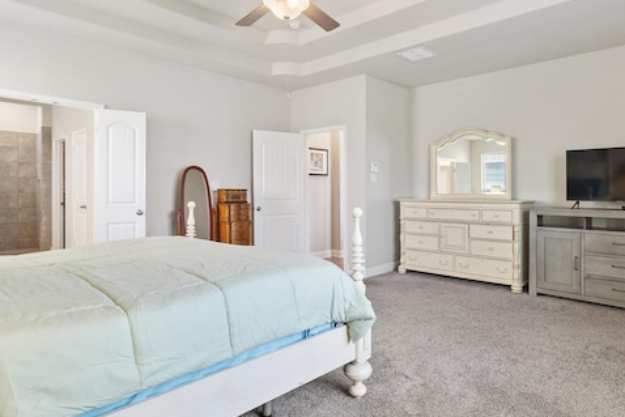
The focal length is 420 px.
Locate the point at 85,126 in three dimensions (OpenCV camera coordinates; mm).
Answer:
(-2553, -933, 4901)

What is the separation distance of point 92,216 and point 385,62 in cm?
350

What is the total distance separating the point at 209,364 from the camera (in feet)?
5.27

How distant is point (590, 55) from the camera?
13.8ft

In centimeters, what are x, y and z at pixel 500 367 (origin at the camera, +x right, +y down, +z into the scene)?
(117, 99, 250)

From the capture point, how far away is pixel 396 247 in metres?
5.67

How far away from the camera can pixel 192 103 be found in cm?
505

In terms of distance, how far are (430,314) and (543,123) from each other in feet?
8.75

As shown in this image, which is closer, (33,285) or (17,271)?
(33,285)

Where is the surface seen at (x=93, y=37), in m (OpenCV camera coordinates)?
(-2.08, -1.63, 4.12)

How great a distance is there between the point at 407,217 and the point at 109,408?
4.38m

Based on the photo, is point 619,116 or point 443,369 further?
point 619,116

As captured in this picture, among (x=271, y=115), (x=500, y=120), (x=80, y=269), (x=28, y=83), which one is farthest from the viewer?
(x=271, y=115)

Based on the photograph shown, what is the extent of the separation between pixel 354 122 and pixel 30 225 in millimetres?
5294

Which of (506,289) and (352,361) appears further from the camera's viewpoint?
(506,289)

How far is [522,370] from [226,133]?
4213mm

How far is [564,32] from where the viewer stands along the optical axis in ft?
12.0

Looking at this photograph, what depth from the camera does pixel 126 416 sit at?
1.42m

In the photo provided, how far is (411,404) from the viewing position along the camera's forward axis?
2.12 metres

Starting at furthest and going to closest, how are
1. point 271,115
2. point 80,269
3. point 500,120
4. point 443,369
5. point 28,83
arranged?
point 271,115 > point 500,120 > point 28,83 > point 443,369 > point 80,269

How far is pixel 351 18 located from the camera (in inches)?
159

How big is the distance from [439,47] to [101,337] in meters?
3.97

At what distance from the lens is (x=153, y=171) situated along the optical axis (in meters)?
4.75
